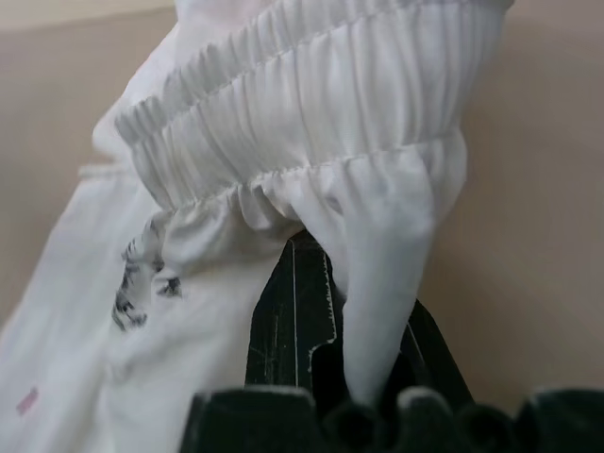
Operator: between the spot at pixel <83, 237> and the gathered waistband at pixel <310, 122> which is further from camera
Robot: The spot at pixel <83, 237> is further.
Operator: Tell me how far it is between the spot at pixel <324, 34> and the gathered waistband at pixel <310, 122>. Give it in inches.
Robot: Roughly 0.6 inches.
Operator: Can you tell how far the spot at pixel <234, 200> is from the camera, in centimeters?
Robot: Approximately 8.4 centimeters.
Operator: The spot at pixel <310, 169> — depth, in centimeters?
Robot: Approximately 6.7 centimeters.
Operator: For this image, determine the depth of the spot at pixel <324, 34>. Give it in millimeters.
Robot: 63 millimeters from the camera.
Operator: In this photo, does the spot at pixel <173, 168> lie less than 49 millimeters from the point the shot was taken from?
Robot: nope
